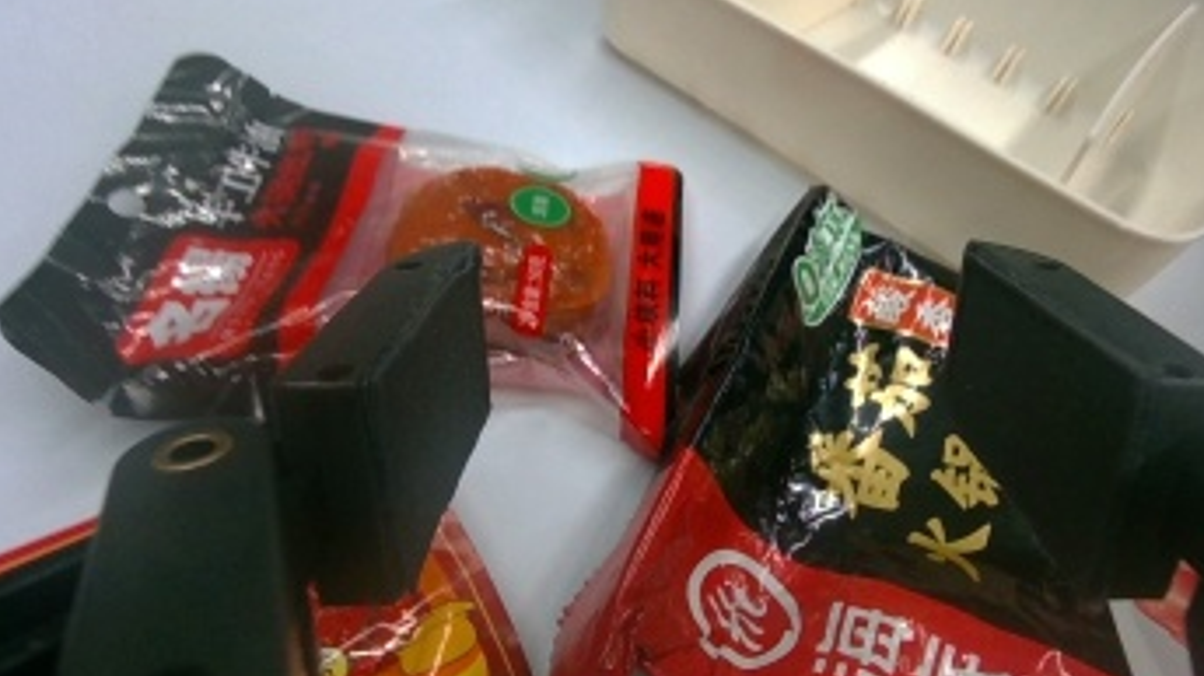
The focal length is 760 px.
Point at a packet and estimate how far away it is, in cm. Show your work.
Position in the image: (260, 197)
Opposite edges: (63, 229), (677, 273)
Size in pixels = sqrt((677 - 63)^2 + (273 - 229)^2) = 616 px
Actual size ≈ 15.5 cm
Depth = focal length * actual size / size in pixels = 760 * 15.5 / 616 = 19.1 cm
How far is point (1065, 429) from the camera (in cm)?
8.5
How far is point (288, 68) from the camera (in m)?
0.263
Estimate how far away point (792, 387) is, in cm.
19.2
